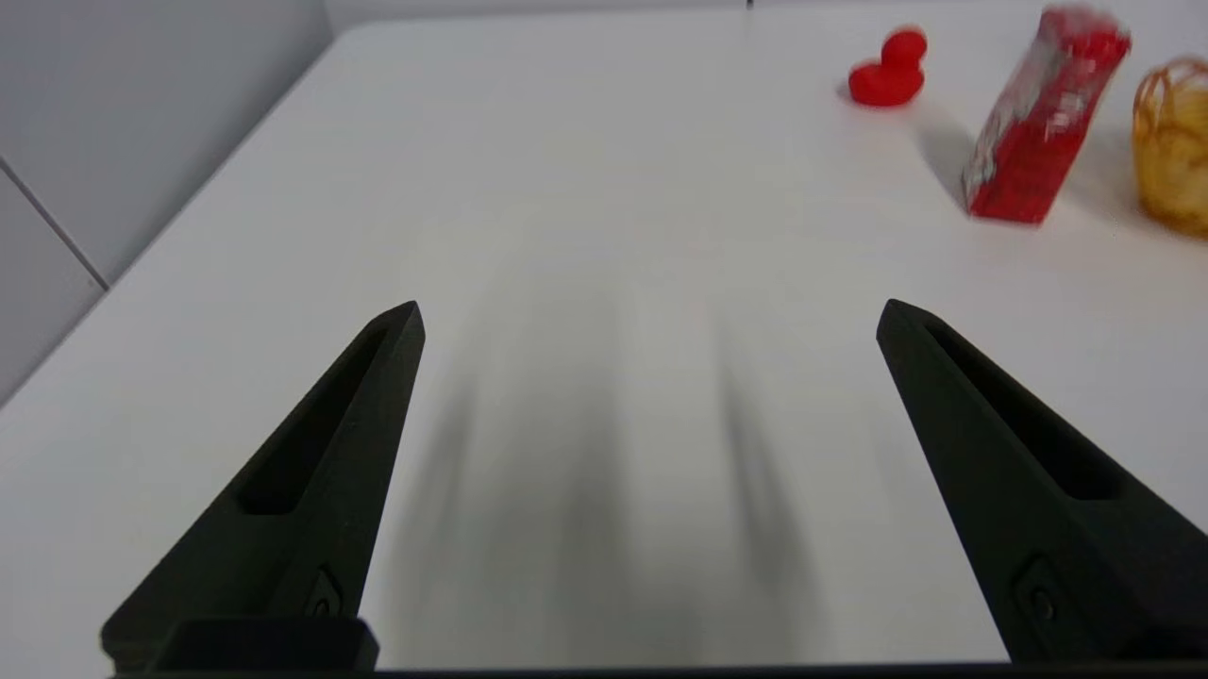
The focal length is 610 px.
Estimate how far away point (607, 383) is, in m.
0.241
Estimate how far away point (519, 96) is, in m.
0.436
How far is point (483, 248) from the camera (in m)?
0.309
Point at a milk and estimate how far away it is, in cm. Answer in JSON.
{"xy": [1039, 118], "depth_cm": 26.7}
